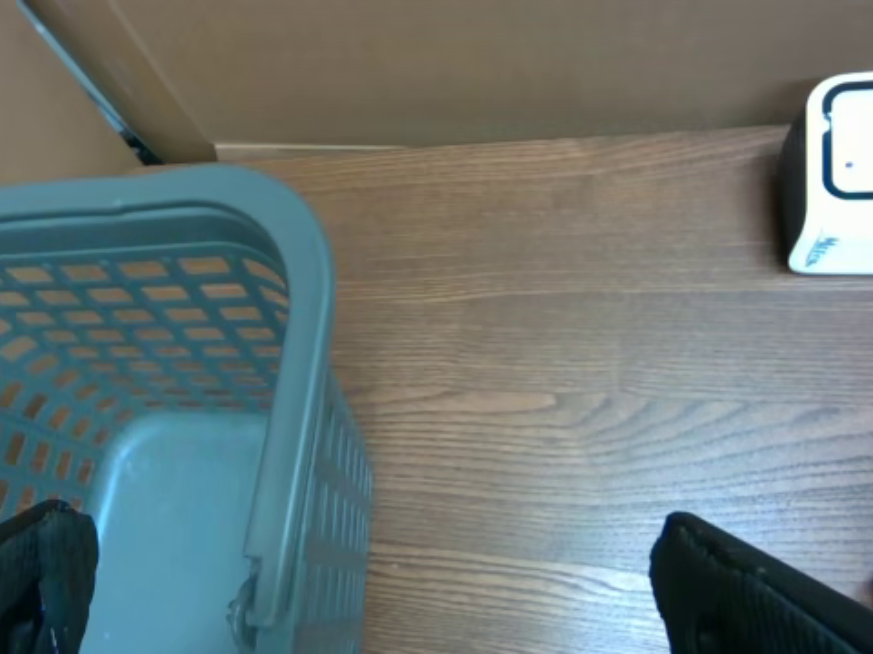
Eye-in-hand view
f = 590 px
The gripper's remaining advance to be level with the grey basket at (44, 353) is 11.1 inches.
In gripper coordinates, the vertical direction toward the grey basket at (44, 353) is down.
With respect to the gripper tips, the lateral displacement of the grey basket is 8.7 inches left.
